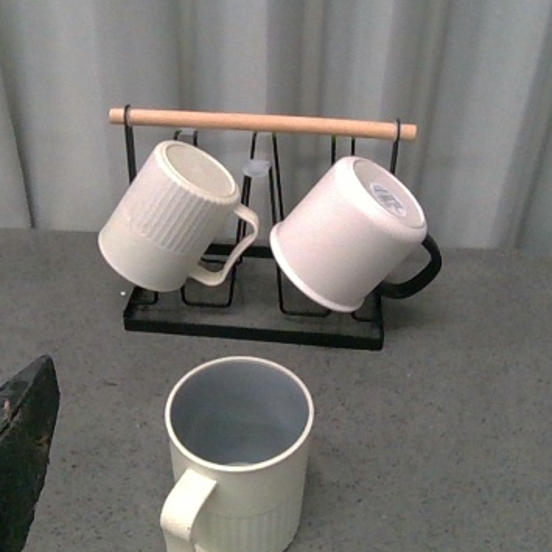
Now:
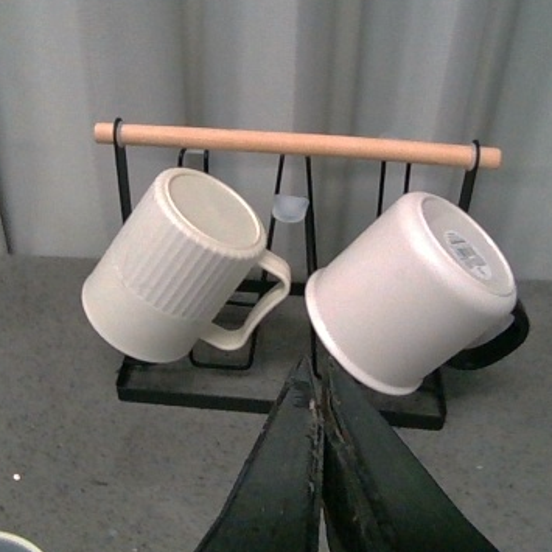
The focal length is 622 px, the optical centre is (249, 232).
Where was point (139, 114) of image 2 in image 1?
[143, 103]
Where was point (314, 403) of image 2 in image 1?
on the gripper
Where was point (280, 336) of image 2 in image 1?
[256, 287]
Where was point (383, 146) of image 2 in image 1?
[328, 124]
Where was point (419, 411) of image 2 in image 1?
[363, 335]
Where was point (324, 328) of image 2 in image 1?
[283, 259]
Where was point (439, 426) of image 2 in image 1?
[379, 348]
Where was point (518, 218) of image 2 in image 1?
[455, 196]
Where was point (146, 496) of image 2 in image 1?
[147, 392]
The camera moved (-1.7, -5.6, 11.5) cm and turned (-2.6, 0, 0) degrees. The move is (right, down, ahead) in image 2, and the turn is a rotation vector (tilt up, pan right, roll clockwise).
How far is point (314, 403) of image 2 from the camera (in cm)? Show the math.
Match in image 1: it moves with the camera, so can't triangulate
Depth ~ 8.5 cm
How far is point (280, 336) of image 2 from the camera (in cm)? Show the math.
Match in image 1: (256, 287)
Lens distortion: small
Without the rotation = (256, 287) rotated by (2.6, 0, 0) degrees = (256, 259)
Disparity in y = 259 - 336 = -77 px
Pixels from centre = 259 - 232 = 27 px
Depth = (focal length * move down - pixels from centre * move ahead) / disparity = (622 * (-5.6) - 27 * 11.5) / (-77) = (-3483.2 - 310.5) / (-77) = -3793.7 / (-77) = 49.3 cm
